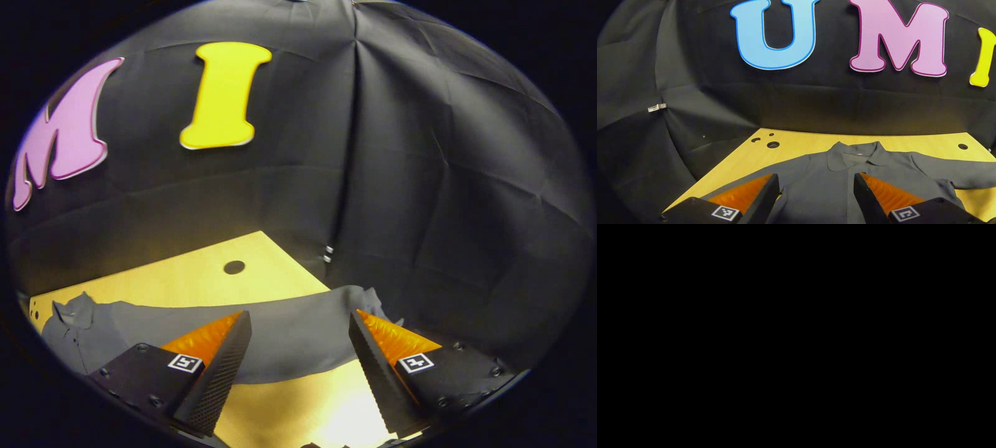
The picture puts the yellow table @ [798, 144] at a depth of 63.7 cm.
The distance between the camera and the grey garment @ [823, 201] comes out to 33.0 cm.
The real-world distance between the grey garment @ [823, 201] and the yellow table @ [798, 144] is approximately 32.7 cm.
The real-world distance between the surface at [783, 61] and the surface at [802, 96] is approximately 16.4 cm.
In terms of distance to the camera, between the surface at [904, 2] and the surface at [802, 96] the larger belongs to the surface at [802, 96].
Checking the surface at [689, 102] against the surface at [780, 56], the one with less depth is the surface at [780, 56].
